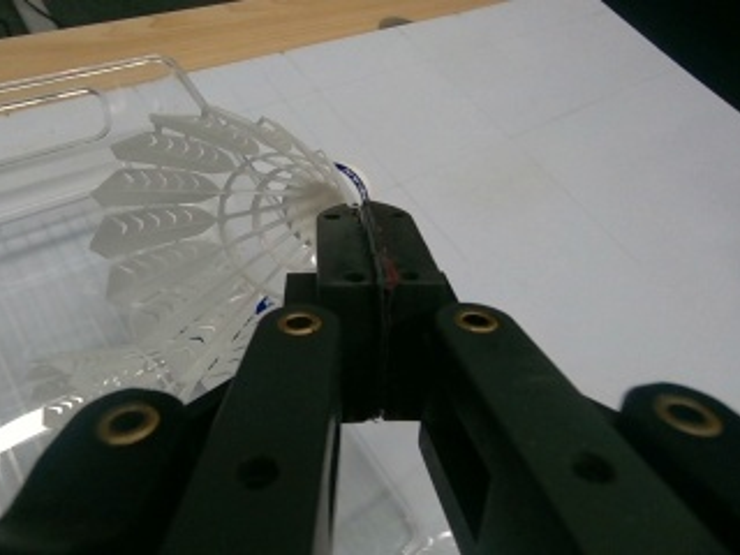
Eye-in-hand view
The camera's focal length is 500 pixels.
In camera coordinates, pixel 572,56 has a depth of 50.8 cm.
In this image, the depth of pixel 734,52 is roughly 61.5 cm.
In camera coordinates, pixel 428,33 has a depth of 46.2 cm.
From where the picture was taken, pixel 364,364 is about 9.0 cm away.
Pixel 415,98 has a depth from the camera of 40.6 cm.
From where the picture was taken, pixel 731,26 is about 61.2 cm away.
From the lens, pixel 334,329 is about 7.9 cm away.
